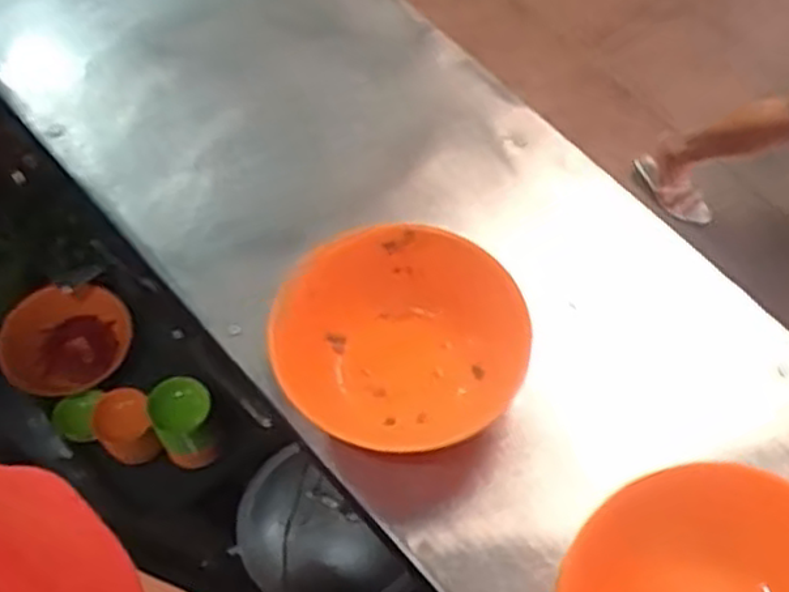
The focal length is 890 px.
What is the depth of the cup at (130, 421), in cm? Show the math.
Opposite edges: (112, 389), (135, 465)
Physical span ≈ 9.7 cm
Span in the image = √((135 - 112)² + (465 - 389)²) = 79 px
Distance = focal length × physical span / span in the image = 890 × 9.7 / 79 = 109.3 cm
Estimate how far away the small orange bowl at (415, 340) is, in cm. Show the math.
Opposite edges: (265, 338), (533, 338)
Physical span ≈ 17.0 cm
Span in the image = 533 - 265 = 268 px
Distance = focal length × physical span / span in the image = 890 × 17.0 / 268 = 56.5 cm
